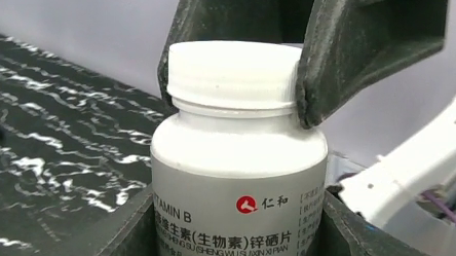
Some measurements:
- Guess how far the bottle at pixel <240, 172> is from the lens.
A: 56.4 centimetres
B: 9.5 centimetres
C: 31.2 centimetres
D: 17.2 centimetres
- B
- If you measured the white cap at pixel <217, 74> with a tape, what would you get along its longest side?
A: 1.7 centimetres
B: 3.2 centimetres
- B
